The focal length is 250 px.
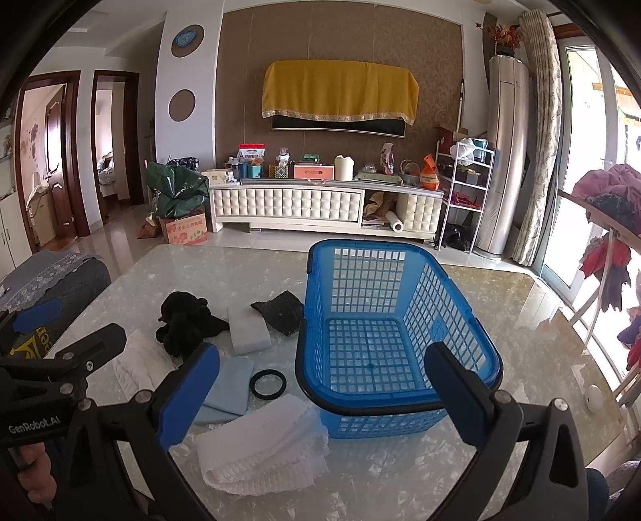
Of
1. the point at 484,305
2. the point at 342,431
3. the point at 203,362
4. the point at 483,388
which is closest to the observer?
the point at 483,388

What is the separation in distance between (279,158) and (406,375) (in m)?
1.490

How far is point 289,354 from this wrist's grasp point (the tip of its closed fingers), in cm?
20.5

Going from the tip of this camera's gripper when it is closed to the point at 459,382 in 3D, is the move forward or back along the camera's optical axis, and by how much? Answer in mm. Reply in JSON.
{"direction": "back", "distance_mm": 59}

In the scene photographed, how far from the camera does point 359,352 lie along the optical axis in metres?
0.311

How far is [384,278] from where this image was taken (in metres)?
0.351

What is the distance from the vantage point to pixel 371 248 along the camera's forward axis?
329 millimetres

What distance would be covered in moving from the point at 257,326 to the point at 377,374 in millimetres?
175

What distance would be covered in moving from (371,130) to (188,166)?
1366mm

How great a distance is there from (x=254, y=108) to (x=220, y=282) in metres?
1.648

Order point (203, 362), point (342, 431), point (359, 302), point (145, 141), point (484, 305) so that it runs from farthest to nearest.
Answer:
point (145, 141), point (484, 305), point (359, 302), point (342, 431), point (203, 362)

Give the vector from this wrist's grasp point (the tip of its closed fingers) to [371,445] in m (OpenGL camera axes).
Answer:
(0.049, -0.143, -0.078)

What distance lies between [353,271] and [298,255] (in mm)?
242

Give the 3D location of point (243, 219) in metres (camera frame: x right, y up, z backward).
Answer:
(-0.557, 0.371, -1.622)

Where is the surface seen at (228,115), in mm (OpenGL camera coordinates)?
(-730, 1214, -1504)

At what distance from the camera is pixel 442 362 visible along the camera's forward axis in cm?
8.5

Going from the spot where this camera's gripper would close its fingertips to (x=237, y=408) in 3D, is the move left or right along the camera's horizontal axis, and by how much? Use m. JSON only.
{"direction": "left", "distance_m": 0.098}

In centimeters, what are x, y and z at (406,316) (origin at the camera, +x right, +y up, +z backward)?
(12.5, -6.6, -35.2)

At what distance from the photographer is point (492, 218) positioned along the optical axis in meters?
1.463

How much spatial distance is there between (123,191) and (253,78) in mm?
2474

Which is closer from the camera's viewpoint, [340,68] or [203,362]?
[203,362]

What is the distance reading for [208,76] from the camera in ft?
4.263

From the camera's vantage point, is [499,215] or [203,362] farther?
[499,215]

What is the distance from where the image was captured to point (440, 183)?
1483 millimetres

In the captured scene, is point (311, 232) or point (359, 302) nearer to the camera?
point (359, 302)

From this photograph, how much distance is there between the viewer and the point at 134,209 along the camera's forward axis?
89.26 inches

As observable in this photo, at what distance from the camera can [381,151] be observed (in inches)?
59.59
